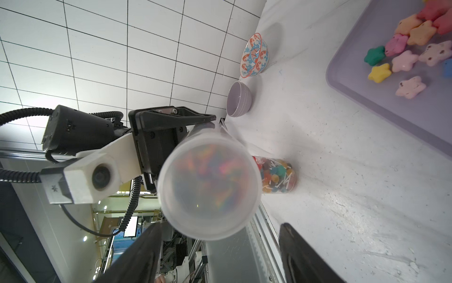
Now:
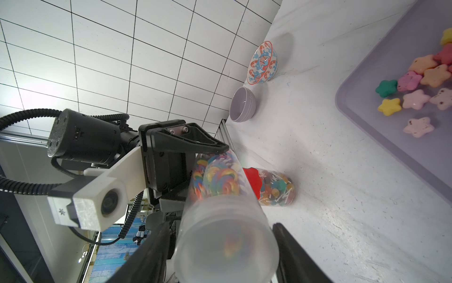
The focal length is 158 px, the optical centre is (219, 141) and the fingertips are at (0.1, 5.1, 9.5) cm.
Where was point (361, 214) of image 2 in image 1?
[363, 187]
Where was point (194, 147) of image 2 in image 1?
[182, 119]
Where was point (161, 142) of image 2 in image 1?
[150, 120]
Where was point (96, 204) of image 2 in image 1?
[86, 174]
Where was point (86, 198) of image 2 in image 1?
[75, 169]
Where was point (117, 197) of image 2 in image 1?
[109, 174]
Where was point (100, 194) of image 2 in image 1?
[89, 165]
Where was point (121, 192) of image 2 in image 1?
[112, 168]
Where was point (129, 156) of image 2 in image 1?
[121, 139]
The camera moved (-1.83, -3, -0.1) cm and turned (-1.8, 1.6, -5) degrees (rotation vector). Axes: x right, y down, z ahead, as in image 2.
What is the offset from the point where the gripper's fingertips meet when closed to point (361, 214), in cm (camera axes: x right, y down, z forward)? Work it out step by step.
Same point in image 1: (363, 187)
Lens distortion: small, but non-square pixels can throw off triangulation
Depth by eye ≈ 24.2 cm
Right of the camera ≈ 21.8 cm
Down from the camera ≈ 10.4 cm
Offset = (right, down, depth) - fingertips = (21.8, 10.4, 24.2) - (0.1, 5.1, 9.5) = (21.7, 5.3, 14.7) cm
Would the fingertips close on that exact spot? no
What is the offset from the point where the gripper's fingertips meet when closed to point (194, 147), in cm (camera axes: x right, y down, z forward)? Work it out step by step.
Same point in image 1: (182, 119)
Lens distortion: small, but non-square pixels can throw off triangulation
Depth by eye ≈ 17.4 cm
Right of the camera = (x - centre x) · depth / focal length = (194 - 219) · 17.4 / 158 = -2.8 cm
Down from the camera = (y - centre y) · depth / focal length = (147 - 141) · 17.4 / 158 = 0.7 cm
Offset = (right, down, depth) - fingertips = (-2.8, 0.7, 17.4) - (0.1, 5.1, 9.5) = (-2.9, -4.4, 7.9) cm
Would the fingertips close on that exact spot? no
